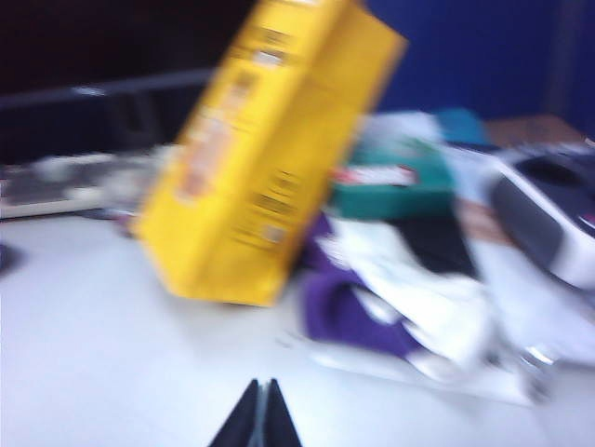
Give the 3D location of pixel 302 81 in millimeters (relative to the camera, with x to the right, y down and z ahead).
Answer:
(0, -111, 334)

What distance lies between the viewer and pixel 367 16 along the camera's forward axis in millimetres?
353

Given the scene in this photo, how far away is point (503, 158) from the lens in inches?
14.72

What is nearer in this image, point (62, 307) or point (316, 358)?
point (316, 358)

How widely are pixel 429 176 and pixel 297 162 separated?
12.2cm

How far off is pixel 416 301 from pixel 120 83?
49.8 centimetres

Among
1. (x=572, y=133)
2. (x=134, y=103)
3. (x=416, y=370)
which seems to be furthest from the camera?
(x=134, y=103)

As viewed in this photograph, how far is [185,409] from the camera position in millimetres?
312

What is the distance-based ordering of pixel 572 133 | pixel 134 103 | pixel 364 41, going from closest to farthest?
pixel 364 41 → pixel 572 133 → pixel 134 103

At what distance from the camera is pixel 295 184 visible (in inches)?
14.55

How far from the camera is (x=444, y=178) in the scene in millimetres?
382

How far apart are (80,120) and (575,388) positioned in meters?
0.807

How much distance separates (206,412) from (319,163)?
0.219 meters

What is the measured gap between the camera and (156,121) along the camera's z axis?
0.714m

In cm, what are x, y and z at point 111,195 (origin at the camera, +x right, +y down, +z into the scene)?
(-27.7, -3.9, 61.4)

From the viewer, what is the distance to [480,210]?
388 millimetres

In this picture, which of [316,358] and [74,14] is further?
[74,14]

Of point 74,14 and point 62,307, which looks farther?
point 74,14

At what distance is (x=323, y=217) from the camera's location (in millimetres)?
406

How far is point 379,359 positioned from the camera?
12.81 inches

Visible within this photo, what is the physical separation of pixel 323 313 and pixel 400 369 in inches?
2.76

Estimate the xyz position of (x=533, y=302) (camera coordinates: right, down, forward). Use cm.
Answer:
(16.6, 5.8, 30.7)

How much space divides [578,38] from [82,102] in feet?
2.592
